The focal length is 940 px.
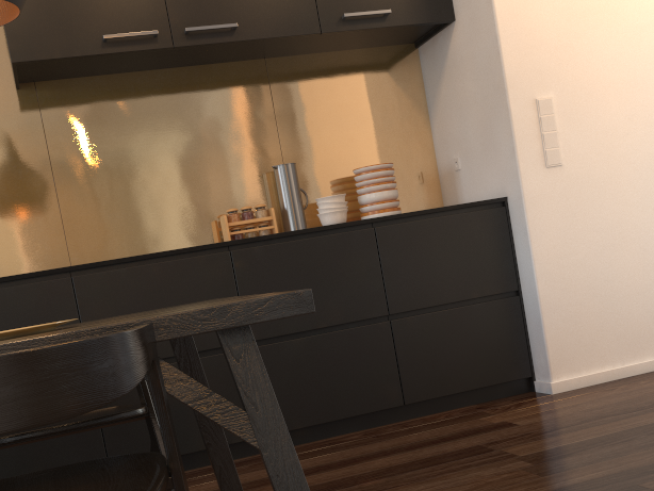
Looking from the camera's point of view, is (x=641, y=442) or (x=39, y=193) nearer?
(x=641, y=442)

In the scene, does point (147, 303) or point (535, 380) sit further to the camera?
point (535, 380)

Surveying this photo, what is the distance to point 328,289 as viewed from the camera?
3.96 meters

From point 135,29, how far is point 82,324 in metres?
2.03

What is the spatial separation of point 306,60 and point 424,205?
3.04 ft

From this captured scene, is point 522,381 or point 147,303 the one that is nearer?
point 147,303

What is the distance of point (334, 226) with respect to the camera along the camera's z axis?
3.99 meters

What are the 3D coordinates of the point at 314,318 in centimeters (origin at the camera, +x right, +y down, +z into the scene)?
(-5, 31, 393)

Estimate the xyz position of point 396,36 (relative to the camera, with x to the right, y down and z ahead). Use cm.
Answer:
(34, -100, 470)

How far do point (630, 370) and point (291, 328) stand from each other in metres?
1.55

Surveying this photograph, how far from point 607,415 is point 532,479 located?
2.74 ft

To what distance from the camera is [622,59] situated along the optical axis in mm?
4261

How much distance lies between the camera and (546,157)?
4.12 metres

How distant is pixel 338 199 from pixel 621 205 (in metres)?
1.29

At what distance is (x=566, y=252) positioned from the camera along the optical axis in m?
4.12

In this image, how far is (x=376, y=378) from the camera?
3993 millimetres

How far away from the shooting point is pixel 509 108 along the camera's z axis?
13.4 feet

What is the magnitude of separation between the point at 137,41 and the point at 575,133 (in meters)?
1.91

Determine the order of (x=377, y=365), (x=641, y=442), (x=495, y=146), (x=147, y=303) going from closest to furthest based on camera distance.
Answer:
1. (x=641, y=442)
2. (x=147, y=303)
3. (x=377, y=365)
4. (x=495, y=146)

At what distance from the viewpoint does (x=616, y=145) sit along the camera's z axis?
4.22 m

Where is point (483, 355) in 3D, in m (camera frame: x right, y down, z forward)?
(0.69, 0.49, 4.13)

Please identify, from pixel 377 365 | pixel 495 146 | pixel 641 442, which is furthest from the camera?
pixel 495 146

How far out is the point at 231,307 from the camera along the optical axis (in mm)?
1763
